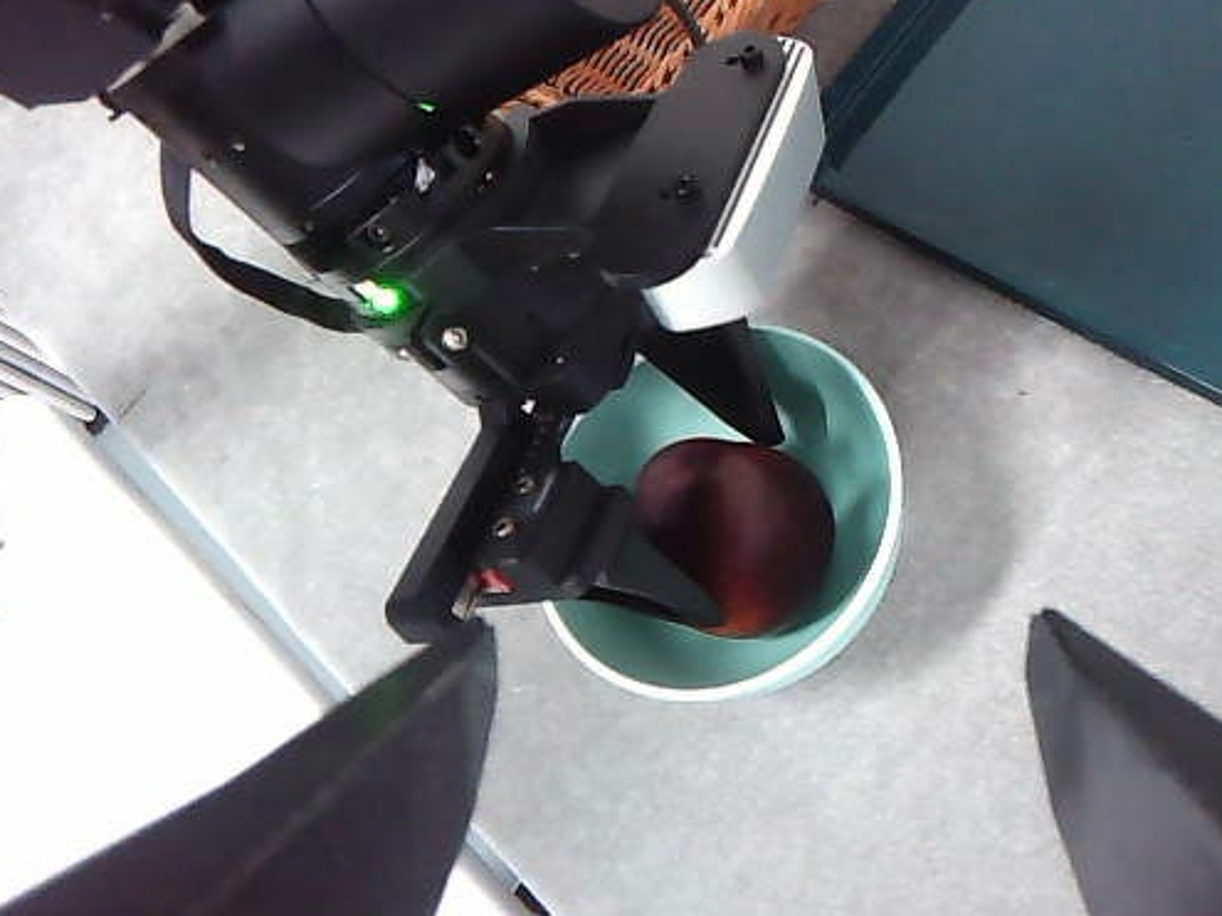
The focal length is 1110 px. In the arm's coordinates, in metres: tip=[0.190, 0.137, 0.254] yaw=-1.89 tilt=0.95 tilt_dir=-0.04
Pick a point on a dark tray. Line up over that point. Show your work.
Dark tray: pixel (1183, 164)
Spot straight below the gripper: (1049, 888)
Error right in the picture ≈ 0.076 m
Error up in the picture ≈ 0.228 m
Picture right, in the arm's axes = (cos(yaw), sin(yaw)) = (cos(-1.89), sin(-1.89)) = (-0.314, -0.949)
Picture up, in the arm's axes = (-sin(yaw), cos(yaw)) = (0.949, -0.314)
Move = error right × picture right + error up × picture up = 0.076 × (-0.314, -0.949) + 0.228 × (0.949, -0.314) = (0.193, -0.144) m
Goal = tip + move = (0.190, 0.137) + (0.193, -0.144) = (0.383, -0.007) m
Length of the move = √(0.193² + (-0.144)²) = 0.241 m
Lined up before moving (within 0.02 m)? 0.241 ≥ 0.02, so no
